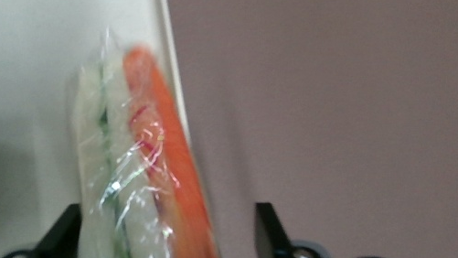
1. Describe the move, relative to the hand, that would put the fingertips at the wrapped sandwich seen at column 147, row 191. Use millimetres.
11 millimeters to the left; 12 millimeters up; 5 millimeters back
